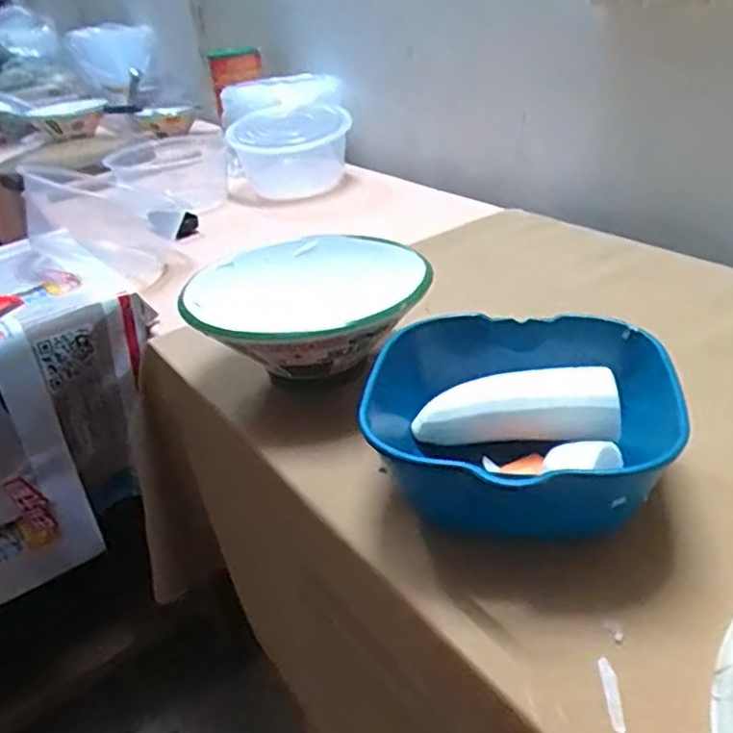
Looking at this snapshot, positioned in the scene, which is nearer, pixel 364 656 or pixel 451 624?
pixel 451 624

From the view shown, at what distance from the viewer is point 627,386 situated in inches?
20.68

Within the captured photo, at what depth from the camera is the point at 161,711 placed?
3.865ft

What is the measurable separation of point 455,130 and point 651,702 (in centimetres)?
116.6

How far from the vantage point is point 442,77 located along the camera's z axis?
4.427 feet

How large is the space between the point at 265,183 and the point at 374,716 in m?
0.964

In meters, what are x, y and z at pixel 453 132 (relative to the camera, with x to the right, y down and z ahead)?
(0.168, -0.453, 1.352)

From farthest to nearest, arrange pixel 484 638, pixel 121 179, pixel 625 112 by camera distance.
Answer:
1. pixel 121 179
2. pixel 625 112
3. pixel 484 638

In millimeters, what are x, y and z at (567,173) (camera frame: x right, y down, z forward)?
(365, -351, 1273)

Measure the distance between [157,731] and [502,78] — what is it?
1.294 metres

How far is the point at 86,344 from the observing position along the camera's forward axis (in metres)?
0.856

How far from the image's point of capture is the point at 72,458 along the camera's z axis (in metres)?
0.933

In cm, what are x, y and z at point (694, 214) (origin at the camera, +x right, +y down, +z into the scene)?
(48.2, -22.4, 103.0)

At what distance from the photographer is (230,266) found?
719 mm

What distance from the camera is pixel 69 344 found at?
0.842 metres

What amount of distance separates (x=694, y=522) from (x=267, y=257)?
1.576ft

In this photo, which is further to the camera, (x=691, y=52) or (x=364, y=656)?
(x=691, y=52)

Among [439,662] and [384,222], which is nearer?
[439,662]

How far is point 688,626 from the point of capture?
0.404 metres

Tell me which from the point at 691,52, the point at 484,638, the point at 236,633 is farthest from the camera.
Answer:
the point at 236,633

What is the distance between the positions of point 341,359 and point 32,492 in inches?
18.56

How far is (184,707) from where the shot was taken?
118.9 cm

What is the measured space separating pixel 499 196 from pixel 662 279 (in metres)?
0.595
